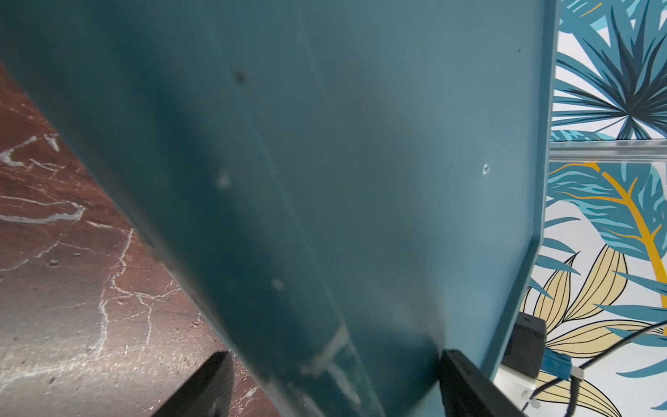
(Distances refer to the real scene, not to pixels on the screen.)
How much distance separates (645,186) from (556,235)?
0.178 metres

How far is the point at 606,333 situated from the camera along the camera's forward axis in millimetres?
520

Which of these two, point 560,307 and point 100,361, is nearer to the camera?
point 100,361

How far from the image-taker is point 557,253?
607mm

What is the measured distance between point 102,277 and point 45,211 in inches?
2.20

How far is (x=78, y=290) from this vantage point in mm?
192

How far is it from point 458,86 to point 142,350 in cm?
28.7

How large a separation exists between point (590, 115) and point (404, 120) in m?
0.720

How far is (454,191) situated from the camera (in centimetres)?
8.8

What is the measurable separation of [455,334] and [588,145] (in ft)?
2.491

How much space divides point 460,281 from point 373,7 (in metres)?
0.094

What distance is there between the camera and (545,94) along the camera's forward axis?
0.137m

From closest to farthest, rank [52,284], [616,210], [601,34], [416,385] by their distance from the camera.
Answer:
[416,385] → [52,284] → [601,34] → [616,210]

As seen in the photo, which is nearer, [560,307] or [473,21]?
[473,21]

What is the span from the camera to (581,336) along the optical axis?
1.772 feet

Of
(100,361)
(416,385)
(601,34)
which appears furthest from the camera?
(601,34)

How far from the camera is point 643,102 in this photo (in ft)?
1.563

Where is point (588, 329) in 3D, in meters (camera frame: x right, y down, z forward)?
(0.515, 0.228, 0.537)

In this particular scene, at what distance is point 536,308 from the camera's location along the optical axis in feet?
1.966

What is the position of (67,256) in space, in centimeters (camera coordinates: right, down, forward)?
(-18.6, 3.1, 18.6)

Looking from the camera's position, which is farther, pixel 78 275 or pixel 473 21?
pixel 78 275

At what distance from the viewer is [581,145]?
62.1 centimetres

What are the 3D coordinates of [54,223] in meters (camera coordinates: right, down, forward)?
(-0.188, 0.009, 0.180)
